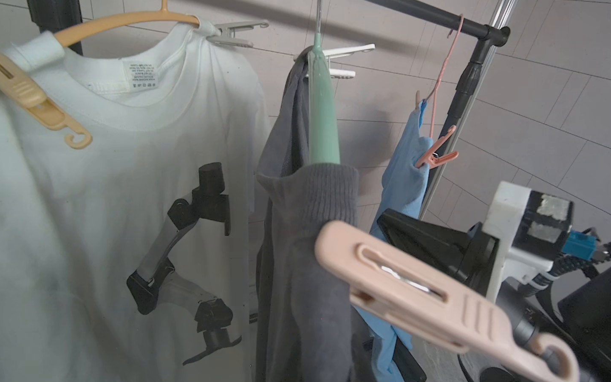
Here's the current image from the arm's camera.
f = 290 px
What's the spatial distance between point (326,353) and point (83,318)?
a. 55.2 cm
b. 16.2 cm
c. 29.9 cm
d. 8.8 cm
c.
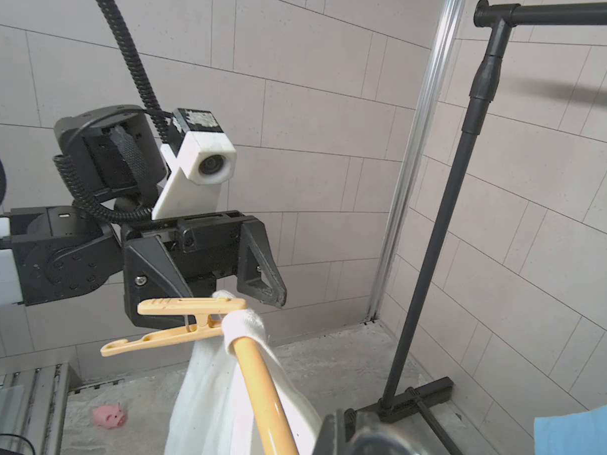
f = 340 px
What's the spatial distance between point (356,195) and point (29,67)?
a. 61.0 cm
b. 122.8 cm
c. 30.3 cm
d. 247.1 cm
a.
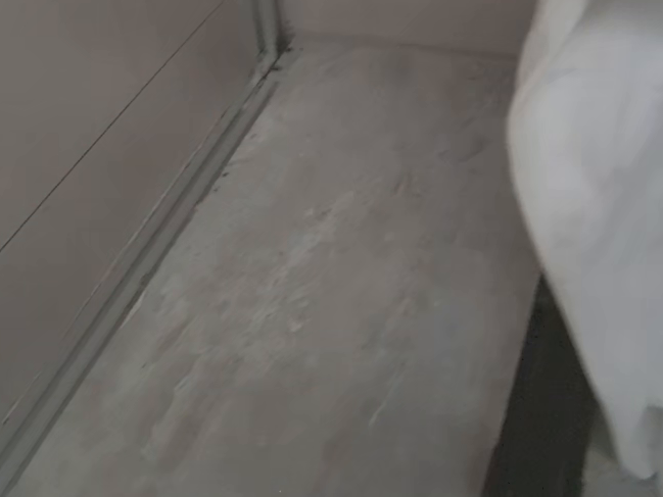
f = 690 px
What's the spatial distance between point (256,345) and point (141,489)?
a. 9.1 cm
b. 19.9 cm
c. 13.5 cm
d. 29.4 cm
a.
